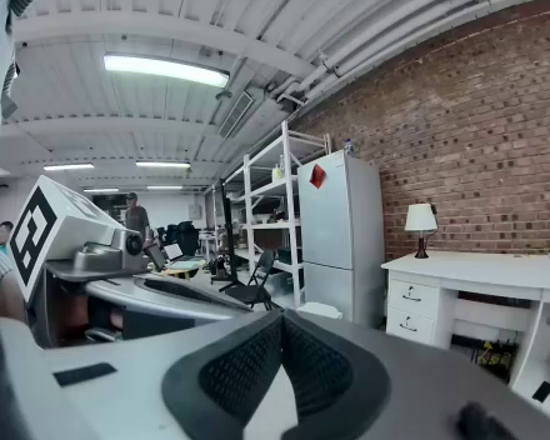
> Please tell me whether the drawers near column 413, row 310 or point column 236, row 161 is farther from the camera.
Point column 236, row 161
> Compute the norm of the vector from the drawers near column 413, row 310 to point column 120, row 210.
627 cm
> How far back from the lens is point column 274, row 273?
220 cm
> Compare the depth of point column 120, row 210 and point column 329, row 243. Which is farther?
Point column 120, row 210
> Find which of point column 215, row 173 and point column 349, row 104 lies farther from the camera.
Point column 215, row 173
